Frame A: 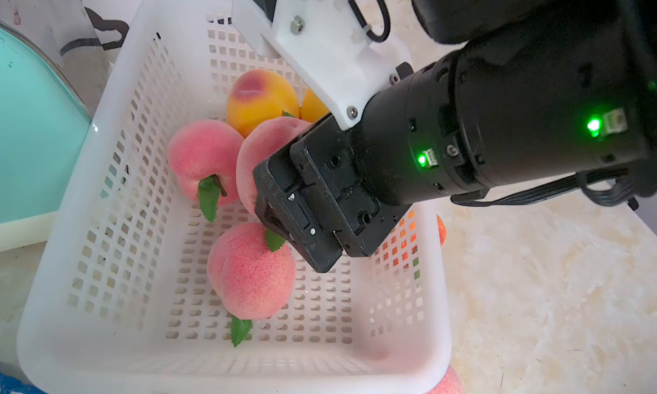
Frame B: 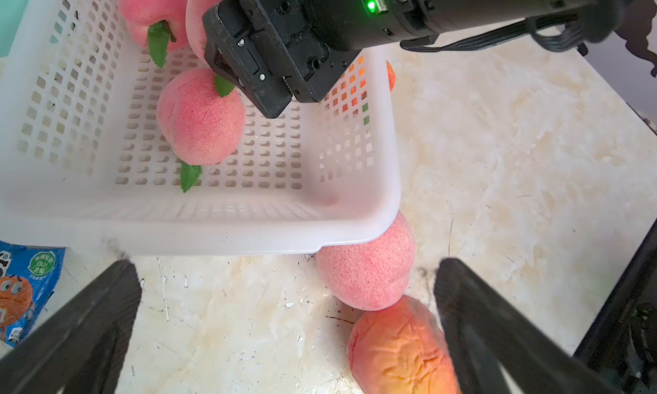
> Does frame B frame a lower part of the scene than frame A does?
Yes.
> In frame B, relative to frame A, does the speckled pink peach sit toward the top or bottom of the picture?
Top.
